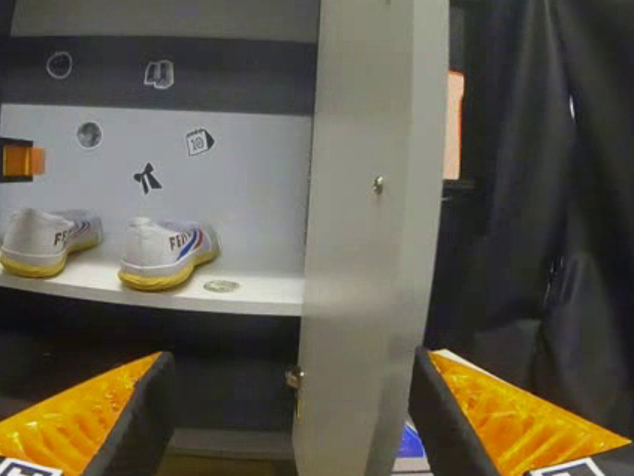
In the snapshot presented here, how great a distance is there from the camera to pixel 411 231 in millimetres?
168

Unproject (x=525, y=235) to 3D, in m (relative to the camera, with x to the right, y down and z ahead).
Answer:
(0.495, 0.009, 1.062)

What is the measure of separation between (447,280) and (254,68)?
719 mm

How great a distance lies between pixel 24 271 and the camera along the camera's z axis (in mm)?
415

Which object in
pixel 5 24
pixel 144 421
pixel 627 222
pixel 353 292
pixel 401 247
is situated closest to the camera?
pixel 144 421

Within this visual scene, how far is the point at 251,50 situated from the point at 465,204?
2.125 feet

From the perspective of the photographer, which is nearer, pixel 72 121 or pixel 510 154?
pixel 72 121

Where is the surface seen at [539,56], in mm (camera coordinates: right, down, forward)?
(553, -479, 996)

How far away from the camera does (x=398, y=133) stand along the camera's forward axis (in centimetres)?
17.5

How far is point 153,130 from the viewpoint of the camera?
2.136ft

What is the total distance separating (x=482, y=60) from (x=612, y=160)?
0.401 m

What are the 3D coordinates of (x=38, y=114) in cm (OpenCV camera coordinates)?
(-43.0, -19.9, 61.9)

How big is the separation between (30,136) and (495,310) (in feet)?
3.516

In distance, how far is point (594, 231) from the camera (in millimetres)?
954

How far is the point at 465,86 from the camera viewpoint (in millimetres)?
999

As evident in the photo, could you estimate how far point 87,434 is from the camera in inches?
4.00

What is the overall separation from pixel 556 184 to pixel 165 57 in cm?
90.8

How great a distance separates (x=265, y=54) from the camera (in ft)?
2.103

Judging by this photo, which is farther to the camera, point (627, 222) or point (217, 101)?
point (627, 222)

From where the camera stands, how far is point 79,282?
44.7 centimetres

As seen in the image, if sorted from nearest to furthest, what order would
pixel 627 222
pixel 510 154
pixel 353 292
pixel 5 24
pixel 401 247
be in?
pixel 401 247, pixel 353 292, pixel 5 24, pixel 627 222, pixel 510 154

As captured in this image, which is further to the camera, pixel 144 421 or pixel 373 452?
pixel 373 452

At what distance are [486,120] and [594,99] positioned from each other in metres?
0.265
